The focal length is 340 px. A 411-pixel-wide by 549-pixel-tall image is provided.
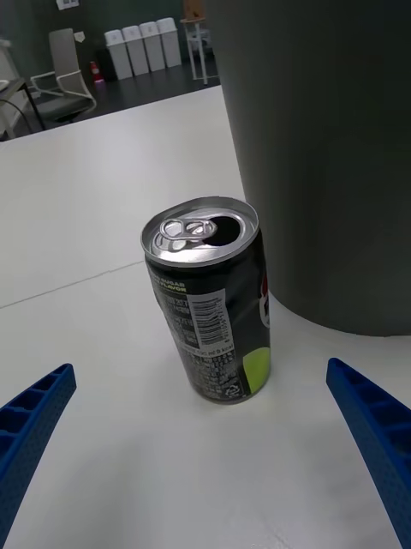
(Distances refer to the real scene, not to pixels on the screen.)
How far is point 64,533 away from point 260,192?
198 millimetres

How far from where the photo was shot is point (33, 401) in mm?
124

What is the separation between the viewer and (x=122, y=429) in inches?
7.59

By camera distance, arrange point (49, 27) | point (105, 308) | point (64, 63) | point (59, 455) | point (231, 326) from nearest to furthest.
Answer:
point (231, 326) < point (59, 455) < point (105, 308) < point (64, 63) < point (49, 27)

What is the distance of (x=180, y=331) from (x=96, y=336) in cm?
11.9

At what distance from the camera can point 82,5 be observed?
3.990 meters

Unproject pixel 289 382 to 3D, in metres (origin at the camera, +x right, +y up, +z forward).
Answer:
(0.050, -0.062, 0.198)

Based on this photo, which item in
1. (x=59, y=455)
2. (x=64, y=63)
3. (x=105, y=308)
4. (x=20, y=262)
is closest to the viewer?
(x=59, y=455)

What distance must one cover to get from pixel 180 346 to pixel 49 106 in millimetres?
3298

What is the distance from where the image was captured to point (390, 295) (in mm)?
187

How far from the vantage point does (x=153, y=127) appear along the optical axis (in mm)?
643

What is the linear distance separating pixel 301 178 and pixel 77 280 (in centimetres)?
22.8

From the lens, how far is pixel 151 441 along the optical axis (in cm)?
18.5

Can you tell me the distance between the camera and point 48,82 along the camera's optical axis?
371.4 centimetres

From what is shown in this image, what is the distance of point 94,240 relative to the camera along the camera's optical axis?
358 mm

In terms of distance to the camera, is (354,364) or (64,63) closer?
(354,364)

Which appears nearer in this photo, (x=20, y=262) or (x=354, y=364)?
(x=354, y=364)

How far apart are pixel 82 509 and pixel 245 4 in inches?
9.17

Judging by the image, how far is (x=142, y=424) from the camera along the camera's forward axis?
0.193 meters

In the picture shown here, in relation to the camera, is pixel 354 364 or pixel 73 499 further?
pixel 354 364

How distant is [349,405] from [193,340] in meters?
0.069

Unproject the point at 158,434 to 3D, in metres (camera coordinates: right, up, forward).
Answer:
(-0.025, -0.088, 0.187)

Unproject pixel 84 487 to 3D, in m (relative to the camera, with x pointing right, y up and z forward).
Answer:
(-0.062, -0.109, 0.172)
